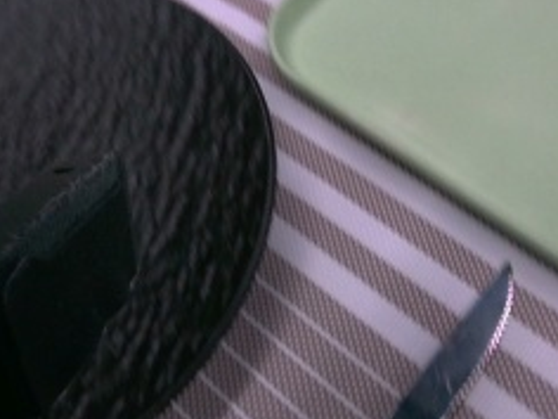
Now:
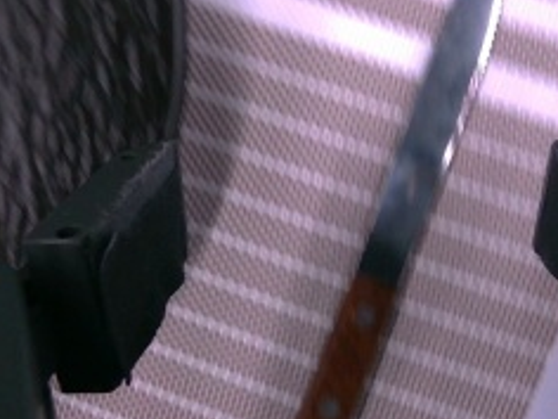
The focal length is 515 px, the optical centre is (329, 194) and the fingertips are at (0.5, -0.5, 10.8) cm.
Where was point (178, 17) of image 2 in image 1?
[255, 260]
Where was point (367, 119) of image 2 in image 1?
[372, 387]
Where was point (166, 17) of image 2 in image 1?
[246, 257]
